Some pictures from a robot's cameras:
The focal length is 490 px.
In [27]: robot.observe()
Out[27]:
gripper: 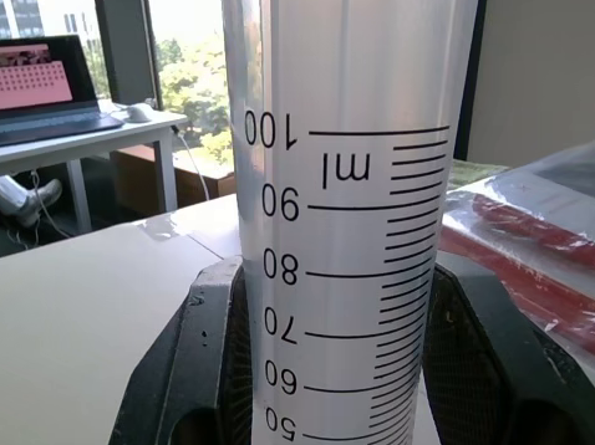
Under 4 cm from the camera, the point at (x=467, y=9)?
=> Nope.
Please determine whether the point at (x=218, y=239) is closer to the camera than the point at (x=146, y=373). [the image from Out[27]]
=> Nope.
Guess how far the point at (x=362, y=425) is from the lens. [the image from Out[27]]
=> 8.3 cm.
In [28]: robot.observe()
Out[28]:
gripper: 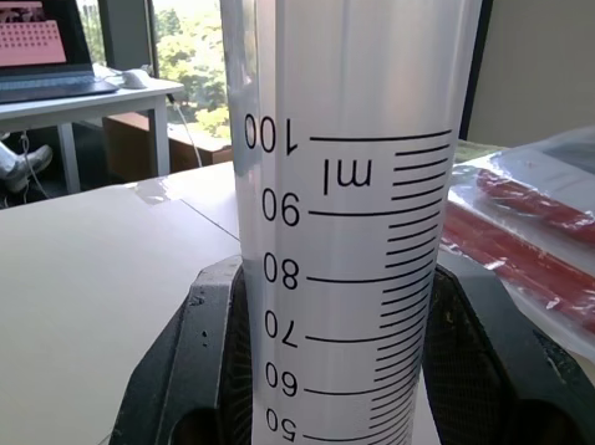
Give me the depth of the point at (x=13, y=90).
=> 102.6 cm.
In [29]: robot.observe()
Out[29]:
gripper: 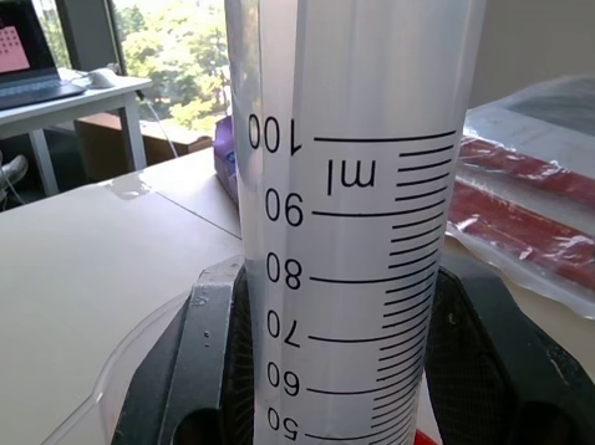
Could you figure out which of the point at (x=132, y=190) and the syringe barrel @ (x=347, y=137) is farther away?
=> The point at (x=132, y=190).
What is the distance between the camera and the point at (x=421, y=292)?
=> 7.6 cm.
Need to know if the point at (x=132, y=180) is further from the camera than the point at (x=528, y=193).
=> Yep.
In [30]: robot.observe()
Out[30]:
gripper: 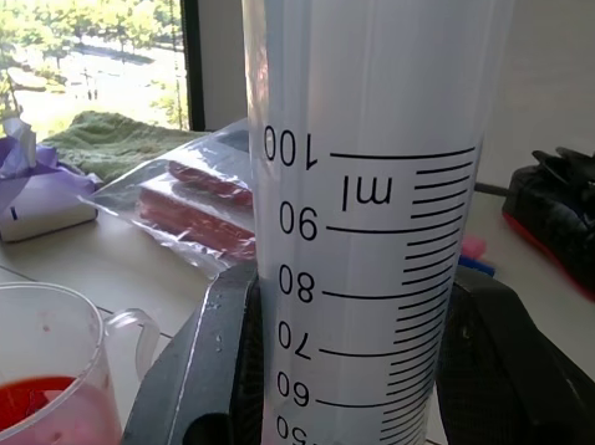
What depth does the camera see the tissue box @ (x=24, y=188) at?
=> 45.9 cm.
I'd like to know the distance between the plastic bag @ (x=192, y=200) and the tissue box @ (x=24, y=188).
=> 16.9 cm.
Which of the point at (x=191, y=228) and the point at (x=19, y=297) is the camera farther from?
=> The point at (x=191, y=228).
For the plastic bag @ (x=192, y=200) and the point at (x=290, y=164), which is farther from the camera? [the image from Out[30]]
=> The plastic bag @ (x=192, y=200).
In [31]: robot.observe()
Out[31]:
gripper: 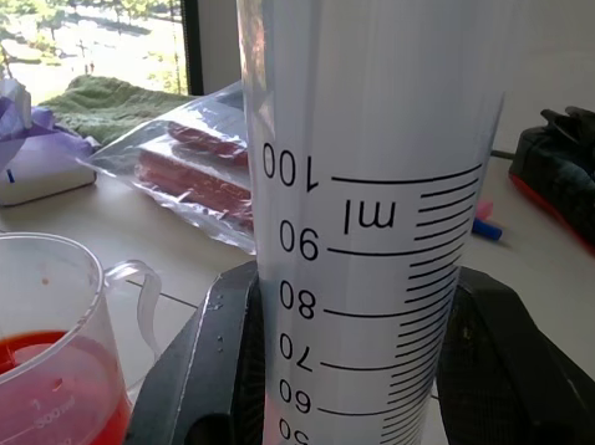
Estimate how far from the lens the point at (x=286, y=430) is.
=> 8.6 cm.
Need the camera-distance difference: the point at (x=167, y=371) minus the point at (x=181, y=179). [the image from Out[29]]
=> -48.3 cm.
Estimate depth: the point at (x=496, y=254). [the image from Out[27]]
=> 36.3 cm.
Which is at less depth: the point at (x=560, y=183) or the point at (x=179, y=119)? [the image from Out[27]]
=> The point at (x=560, y=183).
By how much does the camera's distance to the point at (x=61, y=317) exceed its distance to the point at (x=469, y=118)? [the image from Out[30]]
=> 14.9 cm.
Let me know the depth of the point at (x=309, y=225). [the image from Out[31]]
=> 6.7 cm.
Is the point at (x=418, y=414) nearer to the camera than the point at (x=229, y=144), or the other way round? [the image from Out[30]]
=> The point at (x=418, y=414).
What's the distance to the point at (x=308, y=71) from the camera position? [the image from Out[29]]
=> 6.3 cm.
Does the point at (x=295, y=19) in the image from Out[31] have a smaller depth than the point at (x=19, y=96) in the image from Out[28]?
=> Yep.
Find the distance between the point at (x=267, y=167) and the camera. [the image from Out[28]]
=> 6.9 cm.
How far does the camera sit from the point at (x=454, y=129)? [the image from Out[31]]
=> 6.2 cm.
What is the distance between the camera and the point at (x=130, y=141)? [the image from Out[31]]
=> 47.6 cm.
